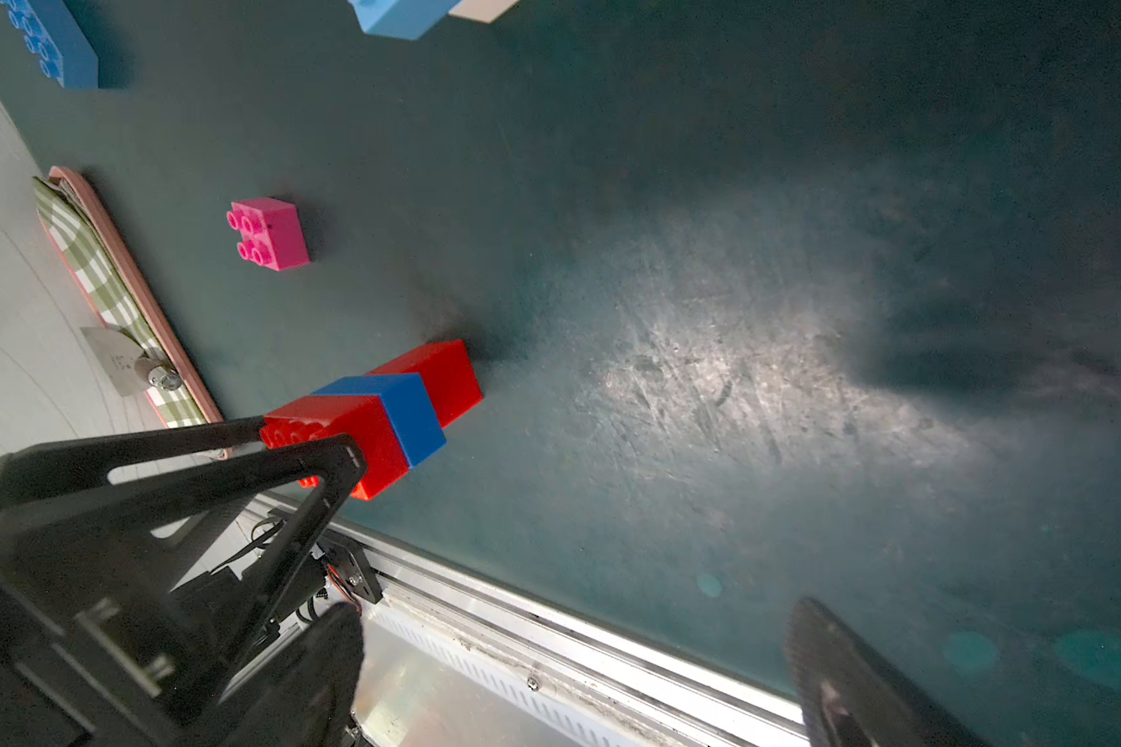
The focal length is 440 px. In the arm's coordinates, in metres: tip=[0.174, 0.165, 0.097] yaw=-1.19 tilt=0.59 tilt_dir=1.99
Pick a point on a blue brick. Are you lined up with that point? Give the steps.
Blue brick: at (401, 390)
Going straight down, the gripper lands at: (700, 426)
Offset right in the image: about -0.107 m
Offset up in the image: about 0.004 m
Image right, in the arm's axes = (cos(yaw), sin(yaw)) = (cos(-1.19), sin(-1.19)) = (0.372, -0.928)
Image up, in the arm's axes = (-sin(yaw), cos(yaw)) = (0.928, 0.372)
Move = offset right * image right + offset up * image up = -0.107 * (0.372, -0.928) + 0.004 * (0.928, 0.372) = (-0.036, 0.101) m
Goal = tip + move = (0.174, 0.165) + (-0.036, 0.101) = (0.138, 0.266) m
Length of the move = sqrt((-0.036)^2 + 0.101^2) = 0.107 m
Lined up (within 0.02 m)? 0.107 >= 0.02, so no
